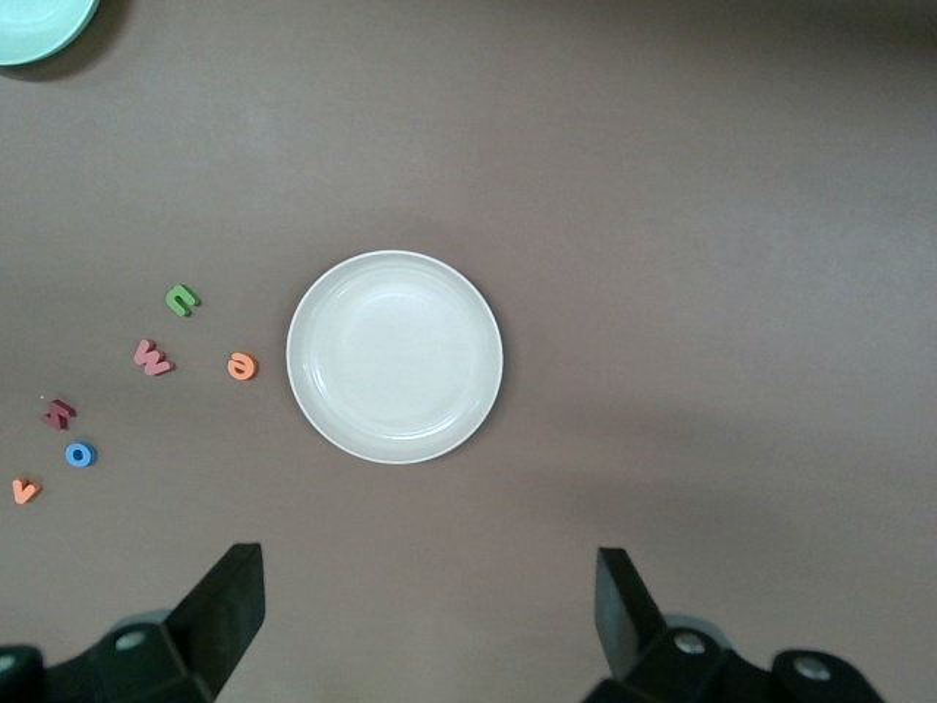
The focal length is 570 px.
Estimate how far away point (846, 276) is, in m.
0.52
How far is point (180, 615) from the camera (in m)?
0.11
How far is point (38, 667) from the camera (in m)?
0.10
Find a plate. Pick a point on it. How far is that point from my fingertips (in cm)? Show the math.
Where the fingertips would meet: at (434, 560), depth: about 16.4 cm
Plate: at (396, 358), depth: about 53.7 cm
Ahead = object depth - fingertip depth = 53.7 - 16.4 = 37.3 cm
Right of the fingertips: about -6.1 cm
Down from the fingertips: about -5.6 cm
Distance = sqrt(ahead^2 + right^2 + down^2) = sqrt(37.3^2 + (-6.1)^2 + (-5.6)^2) = 38.2 cm
